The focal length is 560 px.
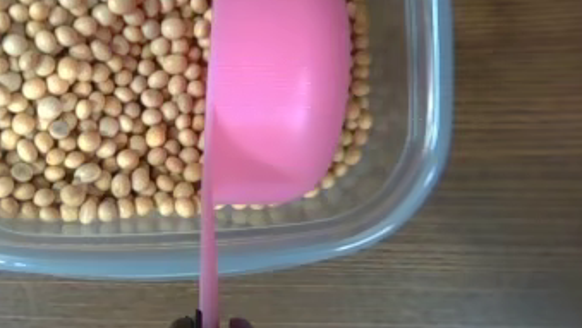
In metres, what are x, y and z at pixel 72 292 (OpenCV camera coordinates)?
(-0.091, 0.054, 0.224)

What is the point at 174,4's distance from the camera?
175 millimetres

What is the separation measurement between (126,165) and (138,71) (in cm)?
3.0

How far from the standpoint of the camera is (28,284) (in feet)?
0.72

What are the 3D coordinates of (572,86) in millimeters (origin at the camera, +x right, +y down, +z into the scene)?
(115, -32, 246)

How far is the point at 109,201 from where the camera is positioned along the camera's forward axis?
16.5cm

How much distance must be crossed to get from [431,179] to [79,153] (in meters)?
0.10

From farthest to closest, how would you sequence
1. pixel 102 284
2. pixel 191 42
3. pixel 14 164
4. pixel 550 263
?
pixel 550 263 → pixel 102 284 → pixel 191 42 → pixel 14 164

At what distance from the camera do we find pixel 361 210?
169mm

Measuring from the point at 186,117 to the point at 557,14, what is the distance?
0.16 metres

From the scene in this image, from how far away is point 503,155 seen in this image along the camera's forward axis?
245 millimetres

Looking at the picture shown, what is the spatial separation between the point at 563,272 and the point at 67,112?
213mm

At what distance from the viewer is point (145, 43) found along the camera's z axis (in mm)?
173

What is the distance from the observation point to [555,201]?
251 mm

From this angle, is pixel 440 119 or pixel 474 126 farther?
pixel 474 126

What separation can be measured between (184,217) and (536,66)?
0.529ft

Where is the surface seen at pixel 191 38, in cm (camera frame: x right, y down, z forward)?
(-3.3, -4.1, 17.9)

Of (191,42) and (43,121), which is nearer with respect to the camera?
(43,121)

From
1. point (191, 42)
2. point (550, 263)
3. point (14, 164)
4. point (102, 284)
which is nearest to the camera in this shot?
point (14, 164)

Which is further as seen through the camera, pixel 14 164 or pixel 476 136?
pixel 476 136

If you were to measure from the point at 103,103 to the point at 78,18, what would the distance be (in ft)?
0.09

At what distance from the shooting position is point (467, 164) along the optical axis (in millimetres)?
243

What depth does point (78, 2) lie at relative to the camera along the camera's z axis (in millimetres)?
159
